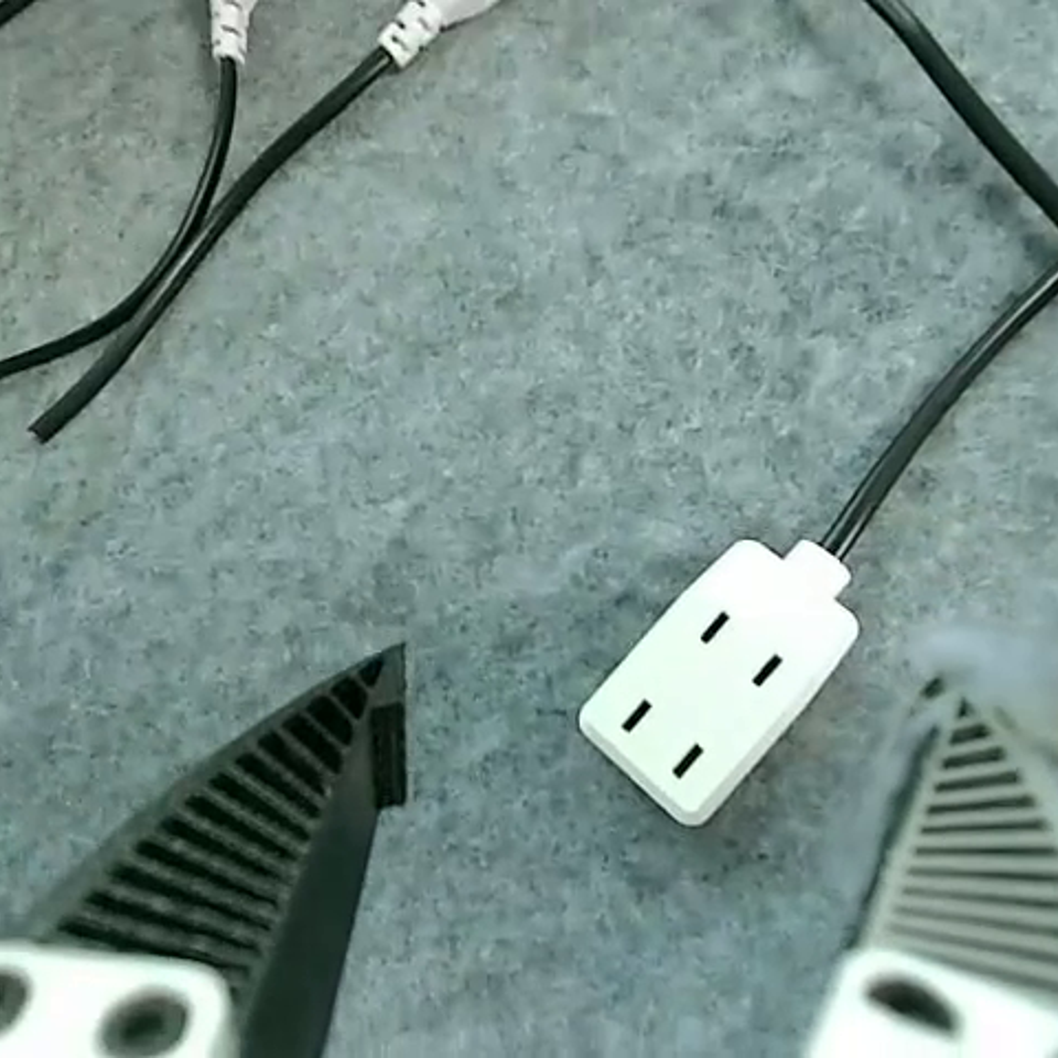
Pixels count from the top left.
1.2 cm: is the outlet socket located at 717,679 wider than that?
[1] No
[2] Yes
2
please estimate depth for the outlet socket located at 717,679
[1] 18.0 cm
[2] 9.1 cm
1
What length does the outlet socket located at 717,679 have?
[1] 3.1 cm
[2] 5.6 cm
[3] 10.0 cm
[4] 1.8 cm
2
